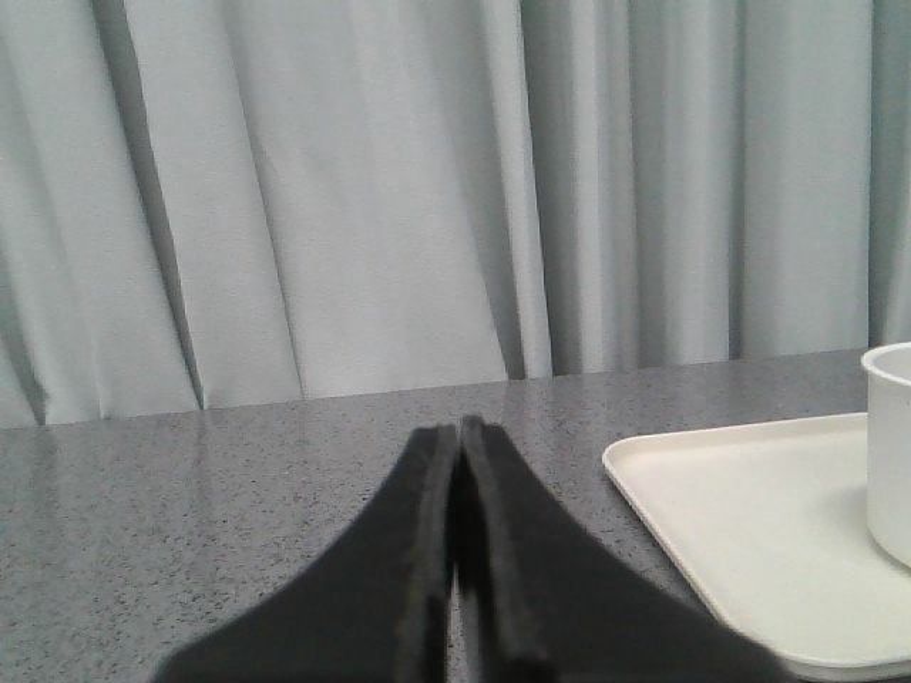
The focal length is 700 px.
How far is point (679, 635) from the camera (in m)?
0.061
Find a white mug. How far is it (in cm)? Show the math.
Position in the image: (887, 363)
Edge pixels: (886, 346), (886, 549)
Size in pixels = 549 − 346 = 203 px
Real size ≈ 9.3 cm
Distance from the camera = focal length × real size ÷ size in pixels = 700 × 9.3 ÷ 203 = 32.1 cm
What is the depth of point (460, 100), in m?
0.625
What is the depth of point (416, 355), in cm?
64.4
